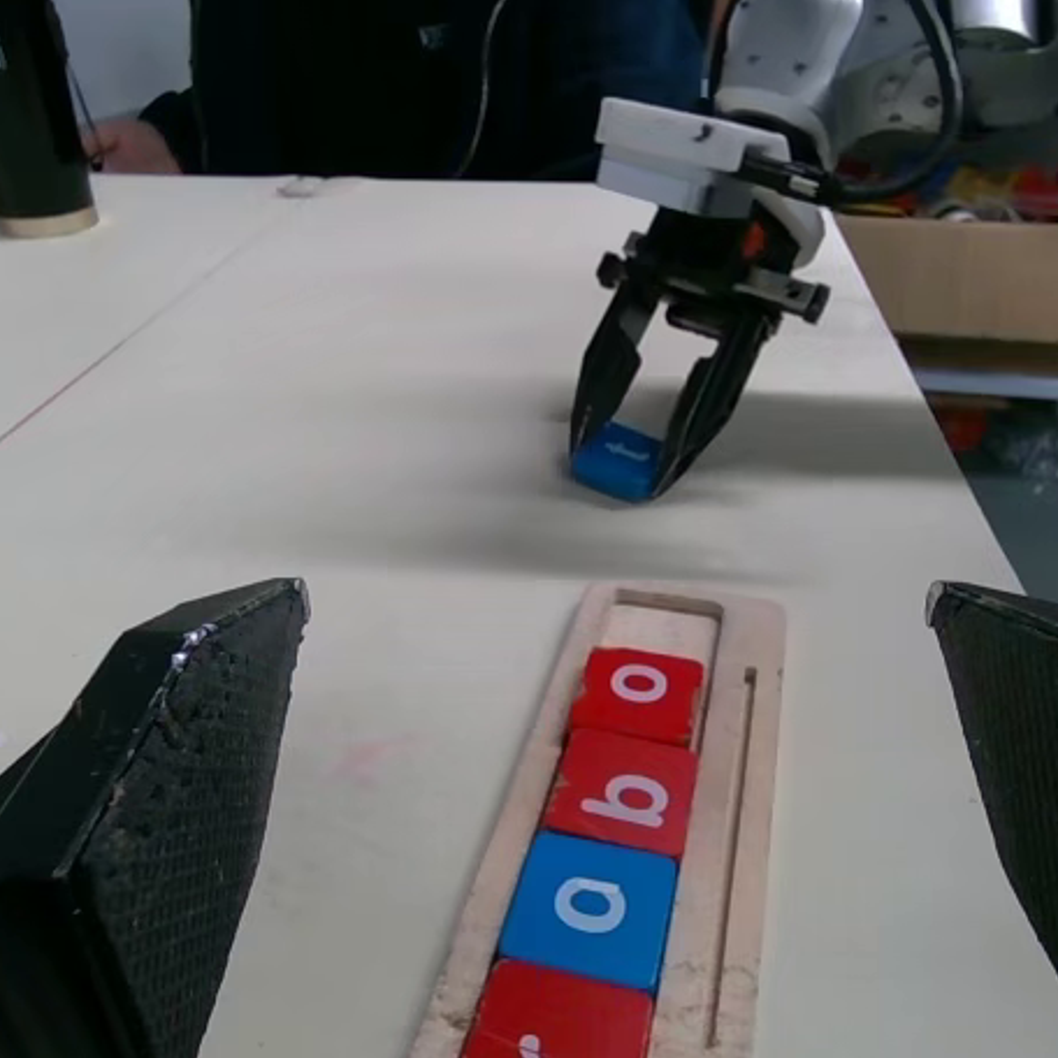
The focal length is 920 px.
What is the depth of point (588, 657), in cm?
26.4
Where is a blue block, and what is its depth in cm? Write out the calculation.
Position in the image: (590, 912)
Edge pixels: (518, 890), (666, 927)
Apparent size = √((666 - 518)² + (927 - 890)²) = 153 px
Physical size ≈ 3.1 cm
Depth = focal length × physical size / apparent size = 920 × 3.1 / 153 = 18.6 cm
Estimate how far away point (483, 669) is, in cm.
26.8
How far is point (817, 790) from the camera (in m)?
0.231
